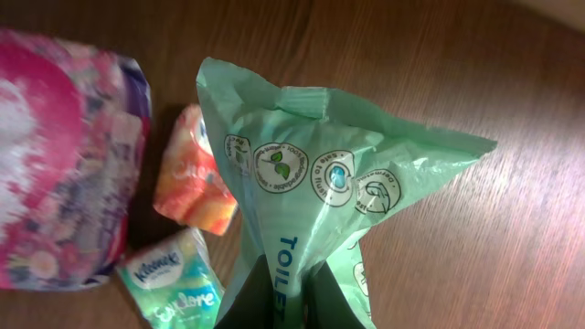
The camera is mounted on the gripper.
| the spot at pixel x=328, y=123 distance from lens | 8.7 cm. |
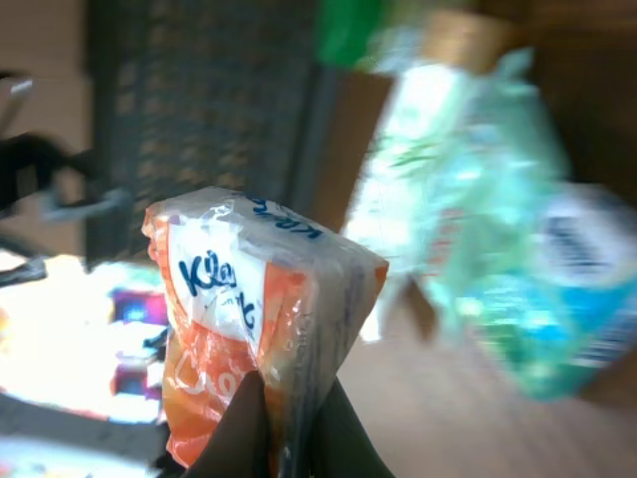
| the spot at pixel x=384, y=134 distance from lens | 25.4 cm. |
